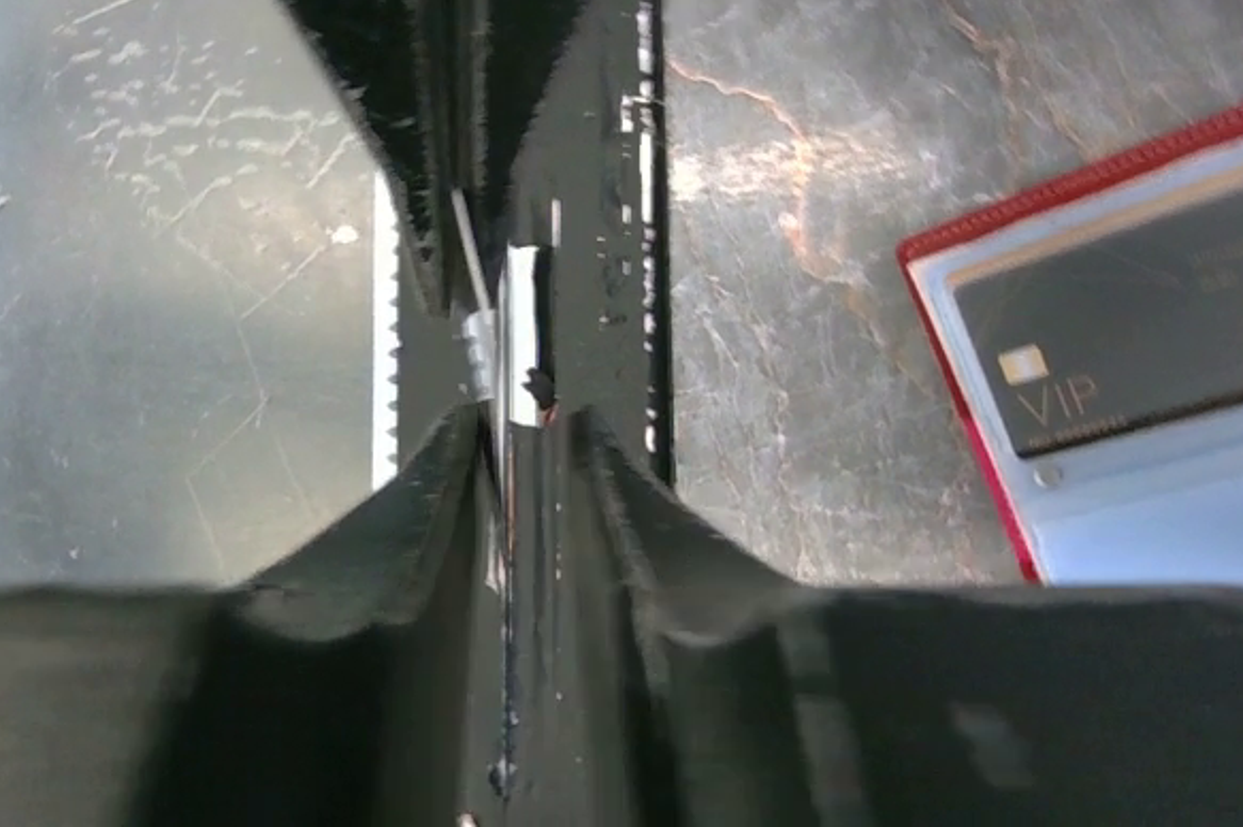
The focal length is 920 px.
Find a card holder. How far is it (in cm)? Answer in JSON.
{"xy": [1192, 384], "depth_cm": 24.2}
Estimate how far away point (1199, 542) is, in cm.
24.0
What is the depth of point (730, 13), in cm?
32.6
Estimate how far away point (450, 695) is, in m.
0.08
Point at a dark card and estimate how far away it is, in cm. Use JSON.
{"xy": [1167, 314], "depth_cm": 24.6}
